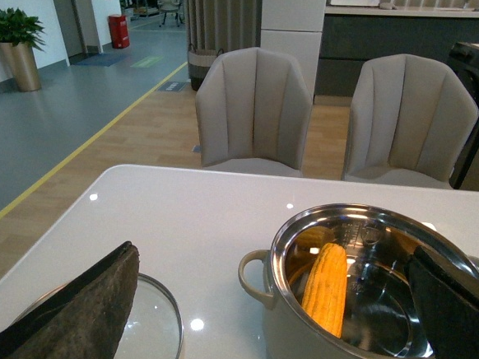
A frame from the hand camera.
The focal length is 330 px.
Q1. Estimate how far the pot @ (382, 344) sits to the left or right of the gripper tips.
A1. Right by 6.8 in.

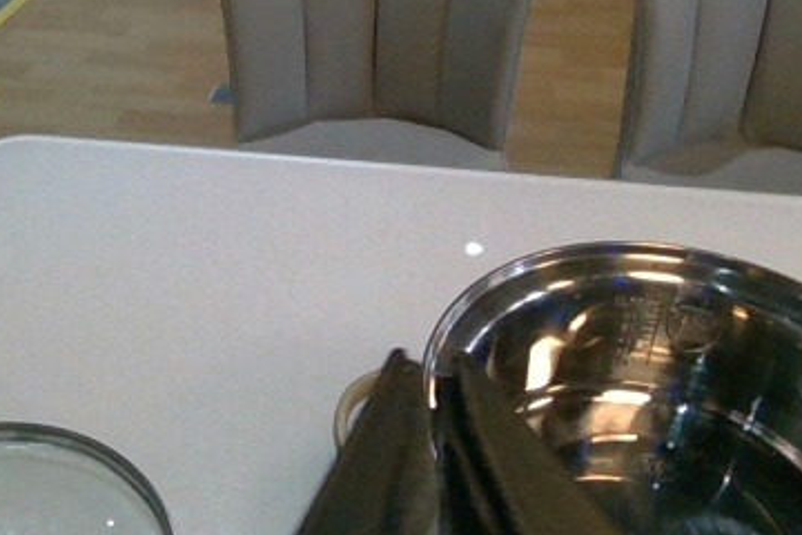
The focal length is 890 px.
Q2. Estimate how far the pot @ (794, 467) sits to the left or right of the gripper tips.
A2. Right by 8.5 in.

